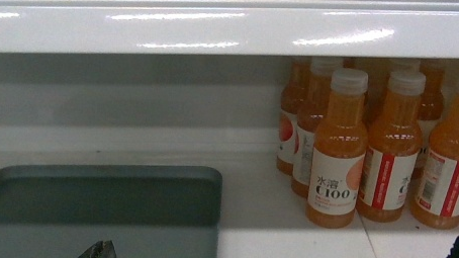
Operator: Compared with the jaws, is the tray on the left or the right?
Robot: left
Operator: wrist cam: the tray above or below the jaws' center line, how far
(in centimetres) Digits only. Positive means up.
Robot: -25.2
Operator: Estimate the distance from the camera to the tray. (in centimetres) Digits only.
Robot: 45.6
